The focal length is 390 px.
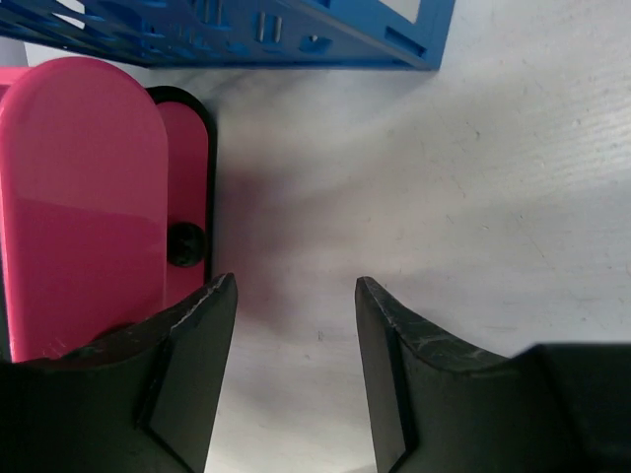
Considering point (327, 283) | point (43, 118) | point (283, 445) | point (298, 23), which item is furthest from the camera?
point (283, 445)

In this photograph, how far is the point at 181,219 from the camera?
0.860 feet

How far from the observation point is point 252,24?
14.3cm

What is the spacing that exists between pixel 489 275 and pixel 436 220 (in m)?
0.033

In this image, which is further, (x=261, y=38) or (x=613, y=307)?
(x=261, y=38)

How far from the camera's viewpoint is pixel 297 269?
0.239 meters

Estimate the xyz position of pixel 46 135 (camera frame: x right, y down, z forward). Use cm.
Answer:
(-6.8, -2.7, 10.0)

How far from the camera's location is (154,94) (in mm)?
248

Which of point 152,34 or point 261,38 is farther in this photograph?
point 152,34

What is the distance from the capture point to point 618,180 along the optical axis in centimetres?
13.3

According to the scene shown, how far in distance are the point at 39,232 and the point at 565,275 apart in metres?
0.176

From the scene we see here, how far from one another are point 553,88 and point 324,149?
109mm

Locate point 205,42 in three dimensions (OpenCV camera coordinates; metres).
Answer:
(-0.050, -0.097, 0.189)

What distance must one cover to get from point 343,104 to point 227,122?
98 mm

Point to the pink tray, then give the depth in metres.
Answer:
(80, 197), 0.111 metres

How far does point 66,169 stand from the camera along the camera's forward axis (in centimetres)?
10.6

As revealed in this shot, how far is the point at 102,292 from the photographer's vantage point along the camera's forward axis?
0.122m

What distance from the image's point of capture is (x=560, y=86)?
0.460ft
